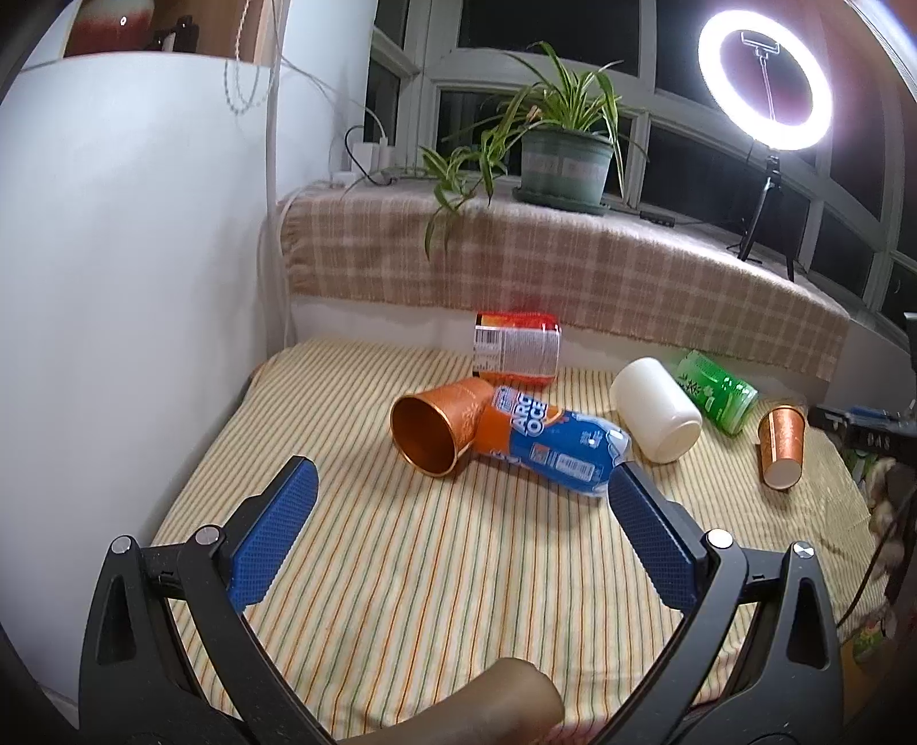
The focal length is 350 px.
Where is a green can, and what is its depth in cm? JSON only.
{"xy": [717, 390], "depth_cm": 35.7}
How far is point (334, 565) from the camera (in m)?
0.210
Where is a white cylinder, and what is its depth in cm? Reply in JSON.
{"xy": [657, 410], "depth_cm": 29.8}
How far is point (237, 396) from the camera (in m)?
0.399
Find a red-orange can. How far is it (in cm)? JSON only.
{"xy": [516, 356], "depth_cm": 37.8}
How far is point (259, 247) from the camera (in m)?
0.402
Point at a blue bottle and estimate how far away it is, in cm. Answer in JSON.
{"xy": [559, 447], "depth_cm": 26.2}
